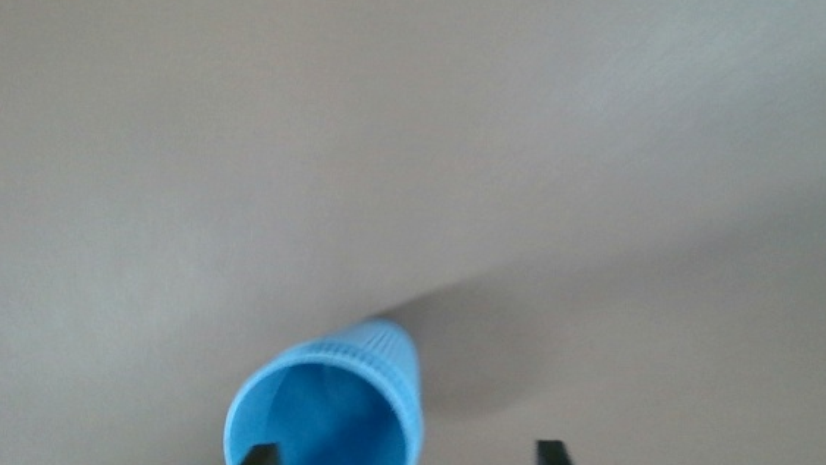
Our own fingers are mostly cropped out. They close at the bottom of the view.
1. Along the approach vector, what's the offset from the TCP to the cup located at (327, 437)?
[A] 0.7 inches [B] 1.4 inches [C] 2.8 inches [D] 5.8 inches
[D] 5.8 inches
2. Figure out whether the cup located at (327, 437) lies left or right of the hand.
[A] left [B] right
[A] left
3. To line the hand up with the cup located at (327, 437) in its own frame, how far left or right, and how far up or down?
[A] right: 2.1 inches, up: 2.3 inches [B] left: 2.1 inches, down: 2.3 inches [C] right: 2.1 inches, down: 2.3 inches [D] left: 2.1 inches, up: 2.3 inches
[B] left: 2.1 inches, down: 2.3 inches
